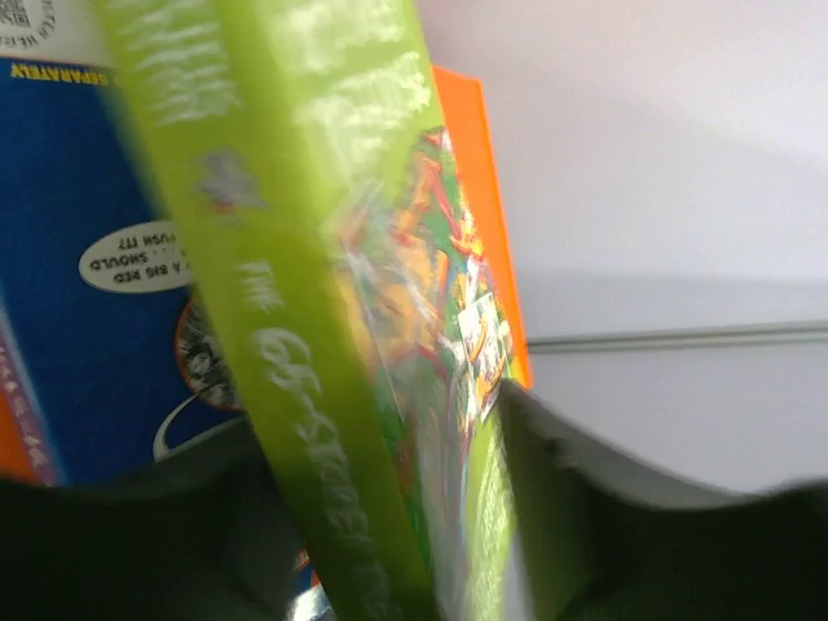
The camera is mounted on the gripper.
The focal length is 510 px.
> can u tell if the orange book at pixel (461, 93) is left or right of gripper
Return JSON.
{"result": "right"}
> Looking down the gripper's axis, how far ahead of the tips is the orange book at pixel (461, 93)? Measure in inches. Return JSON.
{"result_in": 10.7}
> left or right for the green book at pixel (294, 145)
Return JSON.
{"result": "left"}
